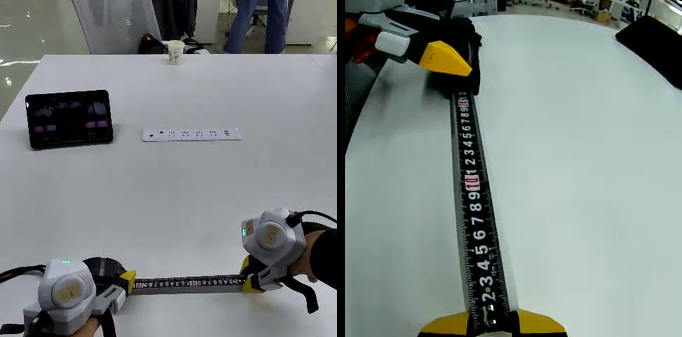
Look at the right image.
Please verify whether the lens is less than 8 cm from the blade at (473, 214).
No.
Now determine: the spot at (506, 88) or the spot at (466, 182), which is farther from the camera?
The spot at (506, 88).
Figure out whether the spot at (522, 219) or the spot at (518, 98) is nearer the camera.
The spot at (522, 219).
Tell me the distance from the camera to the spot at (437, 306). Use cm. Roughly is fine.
Approximately 11 cm.
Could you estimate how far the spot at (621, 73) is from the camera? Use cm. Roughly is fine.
Approximately 31 cm.
